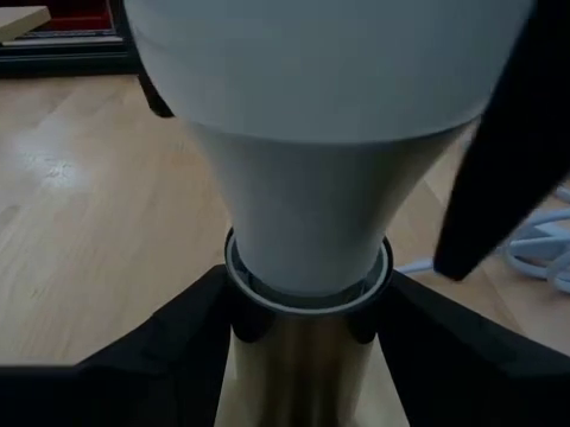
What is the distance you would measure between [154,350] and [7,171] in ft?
0.897

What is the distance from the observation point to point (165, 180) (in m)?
0.254

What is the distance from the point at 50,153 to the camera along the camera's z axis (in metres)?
0.283

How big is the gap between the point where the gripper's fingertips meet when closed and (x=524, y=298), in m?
0.128

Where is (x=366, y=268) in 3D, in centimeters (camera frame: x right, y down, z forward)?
(1.7, 1.2, 8.2)

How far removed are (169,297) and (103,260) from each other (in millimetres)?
46

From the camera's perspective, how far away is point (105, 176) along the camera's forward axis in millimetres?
259

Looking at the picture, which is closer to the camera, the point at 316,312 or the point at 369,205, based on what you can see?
the point at 369,205

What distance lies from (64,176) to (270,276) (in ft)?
0.778

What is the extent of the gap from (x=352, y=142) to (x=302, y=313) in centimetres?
4.4

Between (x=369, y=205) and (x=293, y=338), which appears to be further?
(x=293, y=338)

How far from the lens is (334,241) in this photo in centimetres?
6.7

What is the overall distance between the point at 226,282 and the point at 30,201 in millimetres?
206

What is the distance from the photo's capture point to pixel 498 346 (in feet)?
0.213

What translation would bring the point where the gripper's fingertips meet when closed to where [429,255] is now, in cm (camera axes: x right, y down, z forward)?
(6.9, 0.2, 9.1)

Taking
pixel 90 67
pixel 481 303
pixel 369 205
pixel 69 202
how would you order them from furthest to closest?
pixel 90 67 → pixel 69 202 → pixel 481 303 → pixel 369 205

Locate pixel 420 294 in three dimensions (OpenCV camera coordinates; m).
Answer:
(0.030, 0.018, 0.086)

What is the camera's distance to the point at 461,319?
0.075 m

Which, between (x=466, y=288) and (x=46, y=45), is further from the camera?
(x=46, y=45)

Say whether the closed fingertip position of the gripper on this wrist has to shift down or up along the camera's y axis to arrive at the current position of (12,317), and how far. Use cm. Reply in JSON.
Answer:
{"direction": "down", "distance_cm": 2.7}

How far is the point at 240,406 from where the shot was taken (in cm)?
13.0

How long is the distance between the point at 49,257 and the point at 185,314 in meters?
0.161

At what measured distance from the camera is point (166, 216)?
22.4 centimetres

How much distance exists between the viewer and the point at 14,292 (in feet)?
0.581

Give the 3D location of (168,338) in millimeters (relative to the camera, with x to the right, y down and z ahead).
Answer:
(-20, 21, 64)

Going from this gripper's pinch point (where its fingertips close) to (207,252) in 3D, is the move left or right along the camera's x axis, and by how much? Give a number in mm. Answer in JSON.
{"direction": "left", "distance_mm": 46}

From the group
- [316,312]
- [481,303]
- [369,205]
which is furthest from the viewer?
[481,303]
